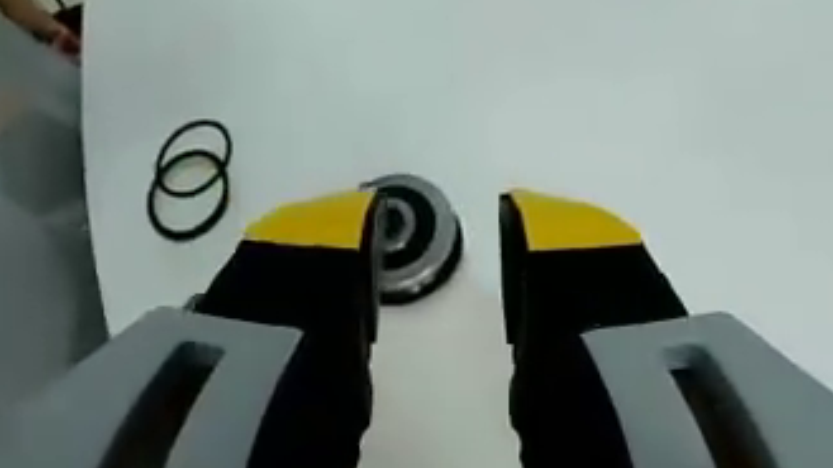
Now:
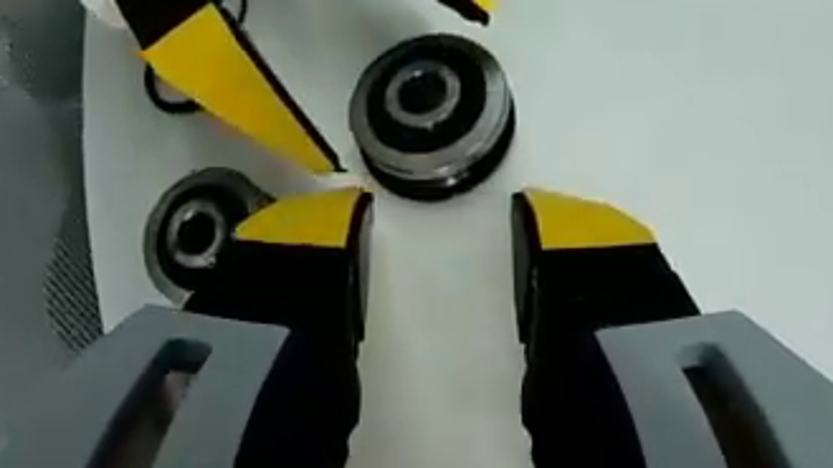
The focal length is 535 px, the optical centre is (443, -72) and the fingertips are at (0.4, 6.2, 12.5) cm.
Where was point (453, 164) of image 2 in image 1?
[415, 277]
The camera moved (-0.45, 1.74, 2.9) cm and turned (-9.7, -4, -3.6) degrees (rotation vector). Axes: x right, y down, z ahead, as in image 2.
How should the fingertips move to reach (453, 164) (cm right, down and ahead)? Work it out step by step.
Match in image 1: (415, 277)
Lens distortion: too large to triangulate
Depth by eye ≈ 11.9 cm
Right of the camera ≈ 0.2 cm
Down from the camera ≈ 5.6 cm
From the fingertips = (right, down, depth) - fingertips = (0.2, 5.6, 11.9) - (0.4, 6.2, 12.5) = (-0.2, -0.6, -0.6) cm
If I closed now, would that point be between the fingertips? yes
